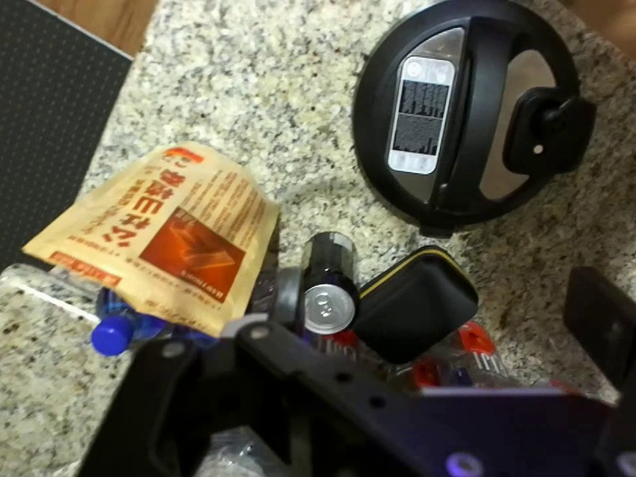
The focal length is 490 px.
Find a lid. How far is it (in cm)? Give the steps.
Position in the image: (472, 117)
Edge pixels: (357, 161), (573, 59)
Size in the image = √((573 - 357)² + (161 - 59)²) = 239 px
Real size ≈ 22.0 cm
Depth = focal length × real size / size in the image = 490 × 22.0 / 239 = 45.1 cm
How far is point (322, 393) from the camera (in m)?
0.087
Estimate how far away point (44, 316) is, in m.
0.481
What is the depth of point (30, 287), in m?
0.471
